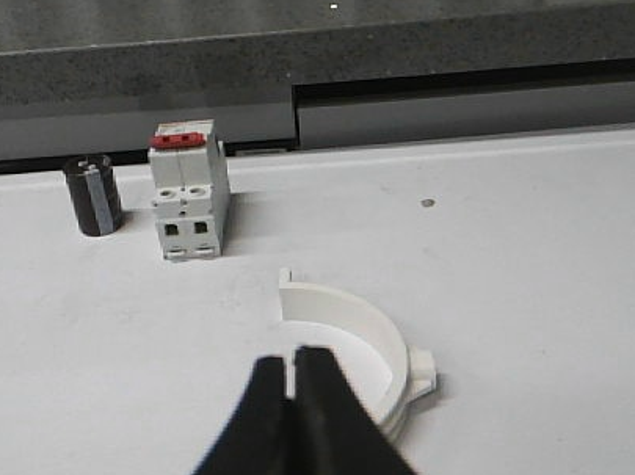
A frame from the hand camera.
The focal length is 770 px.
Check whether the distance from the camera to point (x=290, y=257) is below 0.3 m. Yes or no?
No
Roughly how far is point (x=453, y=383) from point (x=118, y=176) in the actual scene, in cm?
Approximately 31.2 cm.
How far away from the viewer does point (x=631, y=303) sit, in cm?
Depth: 39.6 cm.
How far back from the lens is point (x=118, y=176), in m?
Close to 0.561 m.
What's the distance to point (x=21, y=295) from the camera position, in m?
Point (x=21, y=295) sits about 0.444 m away.
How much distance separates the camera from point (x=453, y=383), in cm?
Roughly 35.8 cm.
